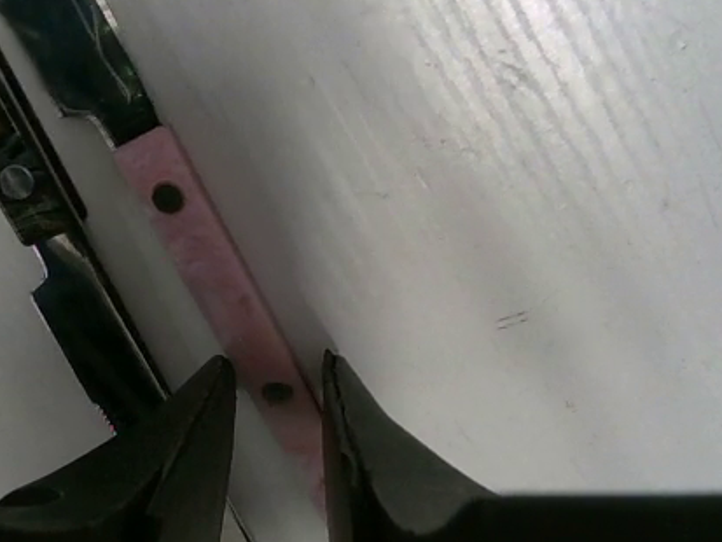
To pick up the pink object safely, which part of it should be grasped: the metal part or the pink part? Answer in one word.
Pink
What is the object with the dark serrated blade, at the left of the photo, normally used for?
Cutting food
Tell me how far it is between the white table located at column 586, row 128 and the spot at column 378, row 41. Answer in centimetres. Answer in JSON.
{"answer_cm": 4.2}
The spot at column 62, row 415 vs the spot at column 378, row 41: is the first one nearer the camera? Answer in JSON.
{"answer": false}
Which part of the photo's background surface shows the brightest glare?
The upper right
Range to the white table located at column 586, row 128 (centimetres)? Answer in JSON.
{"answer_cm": 13.0}
